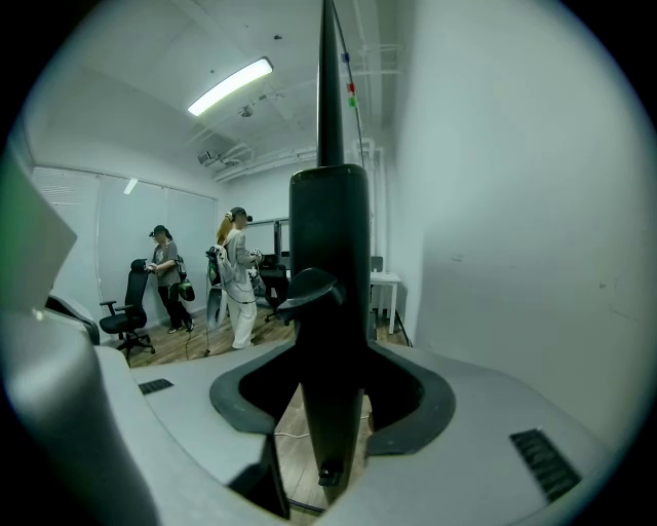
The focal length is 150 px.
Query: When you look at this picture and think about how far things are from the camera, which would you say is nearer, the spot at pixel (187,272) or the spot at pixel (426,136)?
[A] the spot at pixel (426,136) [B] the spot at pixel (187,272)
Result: A
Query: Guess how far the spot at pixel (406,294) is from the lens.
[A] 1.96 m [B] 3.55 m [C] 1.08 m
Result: A
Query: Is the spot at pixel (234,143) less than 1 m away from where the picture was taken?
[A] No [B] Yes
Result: A
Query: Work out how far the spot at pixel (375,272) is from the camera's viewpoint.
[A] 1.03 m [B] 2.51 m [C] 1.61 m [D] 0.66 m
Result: B
